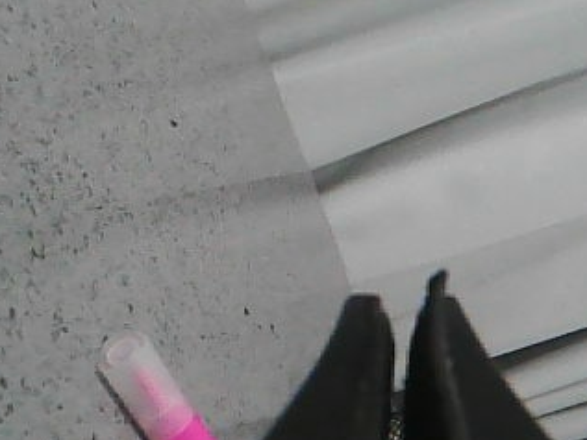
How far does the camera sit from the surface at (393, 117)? 668 millimetres
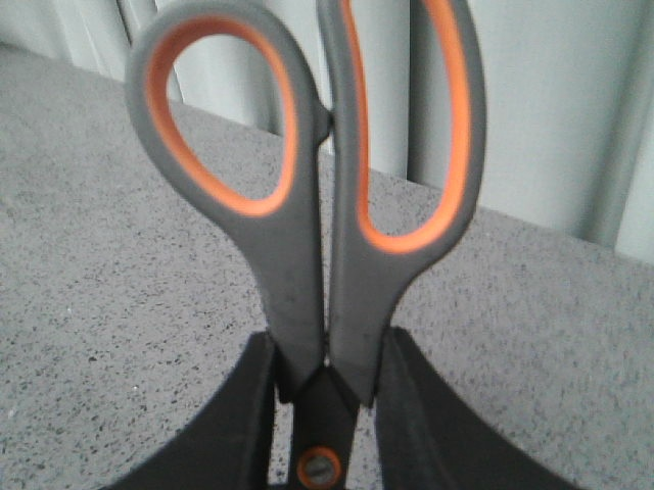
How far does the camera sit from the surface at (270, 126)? 503 millimetres
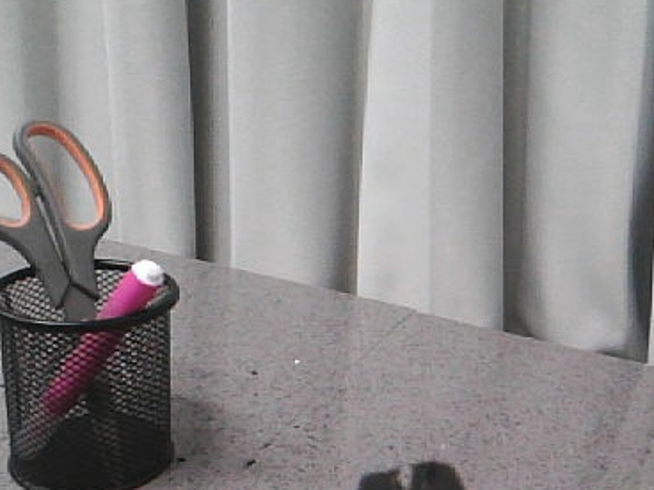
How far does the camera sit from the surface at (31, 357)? 431 millimetres
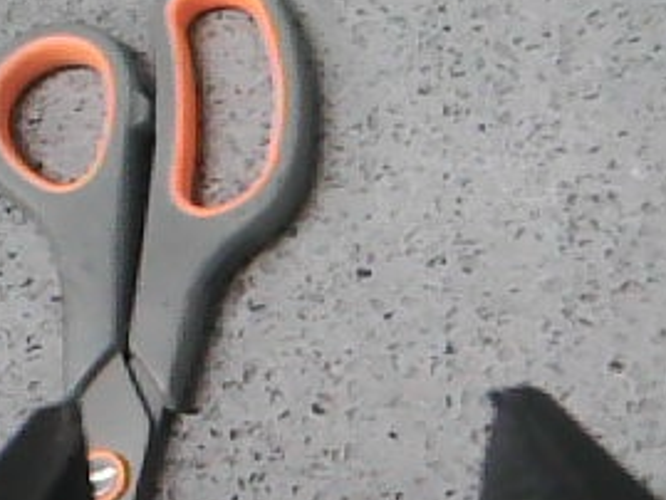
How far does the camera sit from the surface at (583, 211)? 245 millimetres
